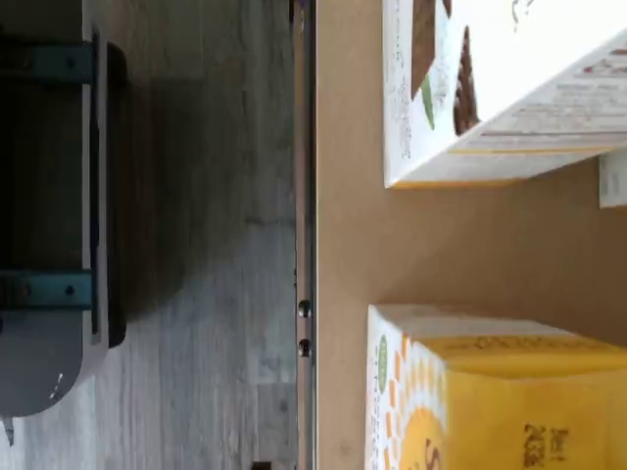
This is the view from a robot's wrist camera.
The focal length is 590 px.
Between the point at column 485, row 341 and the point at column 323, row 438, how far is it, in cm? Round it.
13cm.
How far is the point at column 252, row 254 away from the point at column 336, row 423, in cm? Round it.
73cm.
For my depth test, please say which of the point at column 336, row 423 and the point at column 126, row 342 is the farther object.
The point at column 126, row 342.
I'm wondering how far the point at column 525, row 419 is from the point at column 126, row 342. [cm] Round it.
92cm.
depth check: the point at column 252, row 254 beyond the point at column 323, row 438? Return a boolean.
True
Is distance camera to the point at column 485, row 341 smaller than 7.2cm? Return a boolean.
False
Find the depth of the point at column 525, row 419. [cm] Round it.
12cm.
